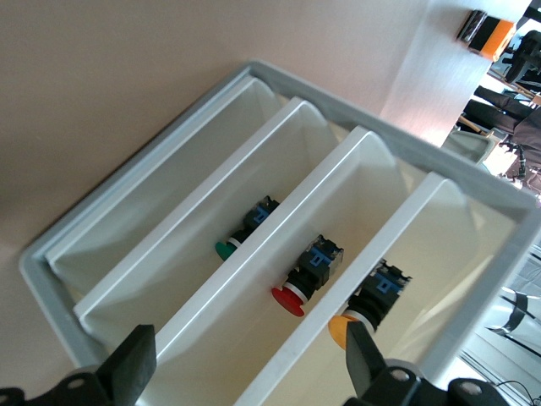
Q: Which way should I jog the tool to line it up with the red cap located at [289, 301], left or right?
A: Right.
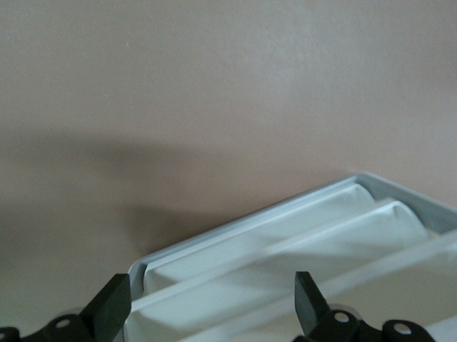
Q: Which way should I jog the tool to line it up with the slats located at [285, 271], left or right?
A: Right.
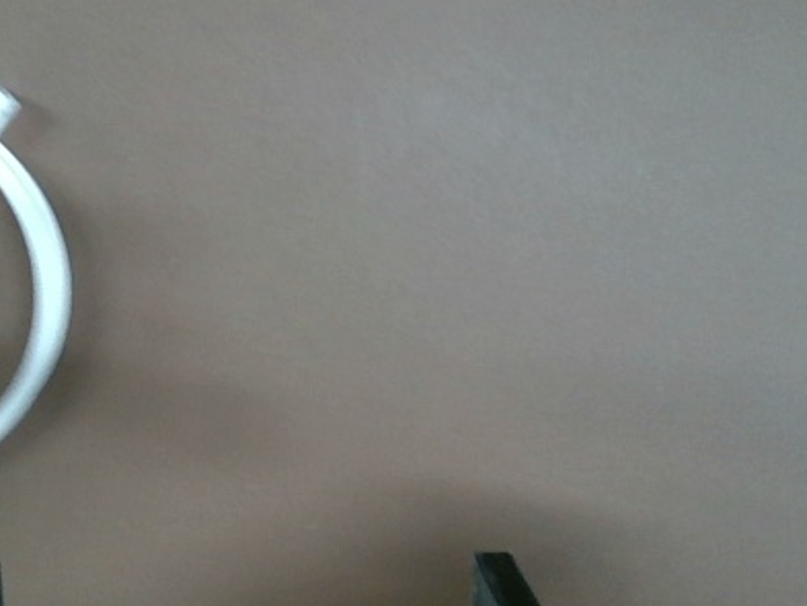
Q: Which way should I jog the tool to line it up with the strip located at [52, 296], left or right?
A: Left.
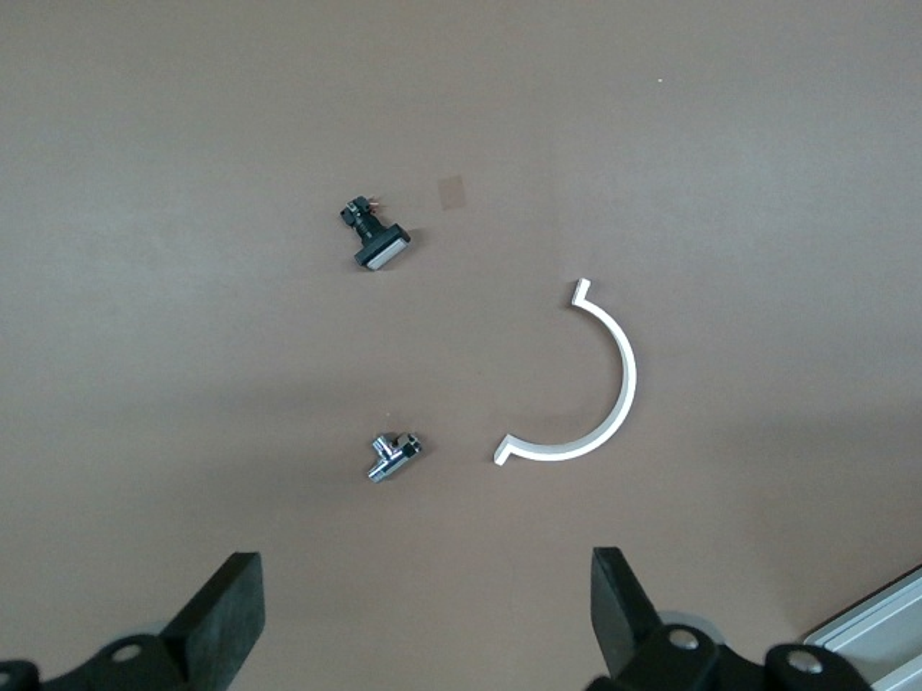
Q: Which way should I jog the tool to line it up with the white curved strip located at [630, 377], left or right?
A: Right.
